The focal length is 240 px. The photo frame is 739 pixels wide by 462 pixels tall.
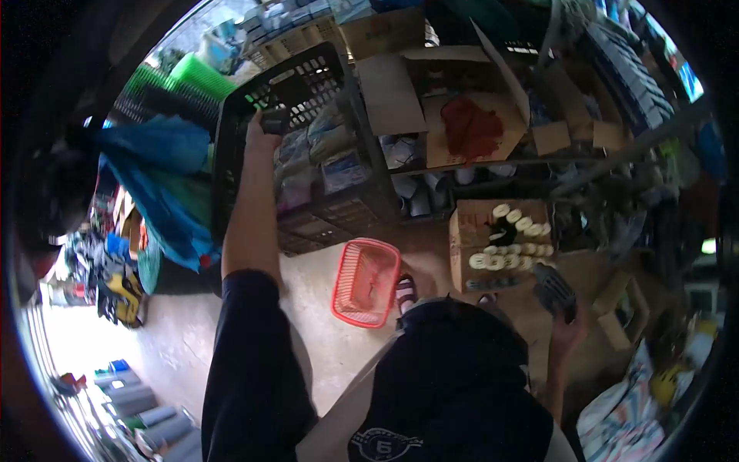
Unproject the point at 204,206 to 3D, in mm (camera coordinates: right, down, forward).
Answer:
(-344, -58, 385)

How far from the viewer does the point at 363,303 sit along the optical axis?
55.22 inches

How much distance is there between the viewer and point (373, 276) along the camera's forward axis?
141.3 cm

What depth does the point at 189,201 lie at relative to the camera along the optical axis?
34.5 cm

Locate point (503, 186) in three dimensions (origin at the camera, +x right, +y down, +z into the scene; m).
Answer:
(0.635, -0.239, 1.019)

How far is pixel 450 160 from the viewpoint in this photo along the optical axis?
559mm

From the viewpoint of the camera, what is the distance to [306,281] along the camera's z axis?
1.492m

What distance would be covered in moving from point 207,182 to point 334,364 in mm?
1313

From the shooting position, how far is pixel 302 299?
148.4 centimetres

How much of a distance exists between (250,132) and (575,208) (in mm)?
1461

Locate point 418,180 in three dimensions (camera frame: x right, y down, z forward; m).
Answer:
(0.191, -0.239, 0.993)

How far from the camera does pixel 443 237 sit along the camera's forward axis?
57.86 inches

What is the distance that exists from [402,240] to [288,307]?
2.885ft

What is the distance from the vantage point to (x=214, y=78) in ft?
3.057

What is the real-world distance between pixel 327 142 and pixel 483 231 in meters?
0.780

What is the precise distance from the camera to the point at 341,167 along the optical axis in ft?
1.869

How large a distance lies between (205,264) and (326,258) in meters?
1.154

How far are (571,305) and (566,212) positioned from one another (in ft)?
3.208
